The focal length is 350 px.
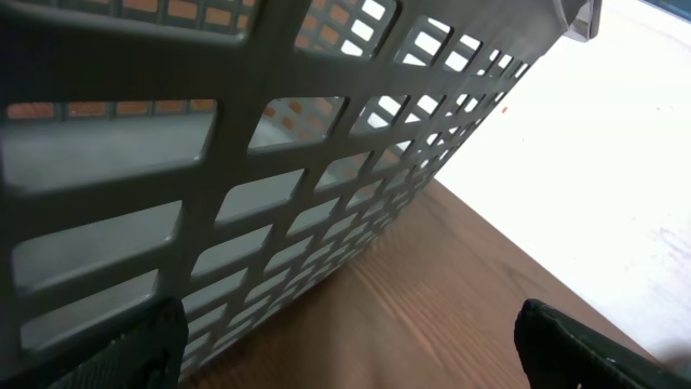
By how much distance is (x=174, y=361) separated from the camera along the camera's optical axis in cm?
9.5

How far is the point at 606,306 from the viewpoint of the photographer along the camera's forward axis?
56.0cm

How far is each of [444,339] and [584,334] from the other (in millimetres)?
306

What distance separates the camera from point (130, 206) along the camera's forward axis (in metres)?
0.072

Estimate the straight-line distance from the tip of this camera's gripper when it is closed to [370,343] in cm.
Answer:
23.6

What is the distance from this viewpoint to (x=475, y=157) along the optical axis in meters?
0.628

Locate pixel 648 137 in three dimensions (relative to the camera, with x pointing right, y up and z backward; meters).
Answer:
(0.423, 0.081, -0.489)

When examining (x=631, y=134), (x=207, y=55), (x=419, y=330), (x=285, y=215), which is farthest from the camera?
(x=631, y=134)

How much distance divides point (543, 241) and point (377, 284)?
0.376m

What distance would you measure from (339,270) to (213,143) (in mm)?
295

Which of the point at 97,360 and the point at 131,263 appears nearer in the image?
the point at 97,360

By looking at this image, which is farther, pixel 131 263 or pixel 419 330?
pixel 419 330

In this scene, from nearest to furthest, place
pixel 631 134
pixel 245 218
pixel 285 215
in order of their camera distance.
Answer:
1. pixel 245 218
2. pixel 285 215
3. pixel 631 134

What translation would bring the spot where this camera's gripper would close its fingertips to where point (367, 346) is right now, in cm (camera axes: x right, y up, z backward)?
(1.8, -9.8, -21.0)

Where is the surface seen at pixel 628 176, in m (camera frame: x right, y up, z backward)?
(0.414, 0.027, -0.511)

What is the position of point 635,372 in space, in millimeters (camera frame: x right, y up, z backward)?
(50, -31, -61)

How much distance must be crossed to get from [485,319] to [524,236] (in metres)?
0.259

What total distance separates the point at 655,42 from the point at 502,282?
379 millimetres

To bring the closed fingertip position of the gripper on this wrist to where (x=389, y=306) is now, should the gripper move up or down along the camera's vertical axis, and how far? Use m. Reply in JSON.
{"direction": "down", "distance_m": 0.078}

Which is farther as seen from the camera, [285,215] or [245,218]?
[285,215]

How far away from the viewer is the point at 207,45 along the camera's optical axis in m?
0.061

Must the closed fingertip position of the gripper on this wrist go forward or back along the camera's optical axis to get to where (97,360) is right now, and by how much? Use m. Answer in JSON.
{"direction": "back", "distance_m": 0.030}

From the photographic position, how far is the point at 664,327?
0.525 m

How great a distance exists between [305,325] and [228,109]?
252 mm

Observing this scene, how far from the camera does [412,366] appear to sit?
31.0 centimetres

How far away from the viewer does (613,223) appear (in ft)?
1.749

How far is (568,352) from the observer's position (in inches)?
2.99
